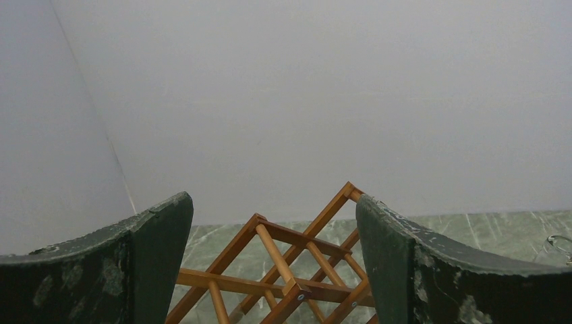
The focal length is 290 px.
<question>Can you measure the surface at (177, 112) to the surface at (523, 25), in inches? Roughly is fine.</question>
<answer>Around 26 in, point to point.</answer>
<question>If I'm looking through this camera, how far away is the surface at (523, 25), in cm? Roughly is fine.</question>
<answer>It's about 51 cm away.</answer>
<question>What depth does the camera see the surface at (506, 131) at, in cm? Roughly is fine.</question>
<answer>Approximately 61 cm.</answer>
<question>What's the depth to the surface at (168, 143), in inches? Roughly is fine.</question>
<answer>The camera is 24 in from the surface at (168, 143).</answer>
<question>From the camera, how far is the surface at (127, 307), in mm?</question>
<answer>I'd say 85 mm.</answer>
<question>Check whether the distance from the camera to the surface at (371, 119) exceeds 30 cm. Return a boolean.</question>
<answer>True</answer>
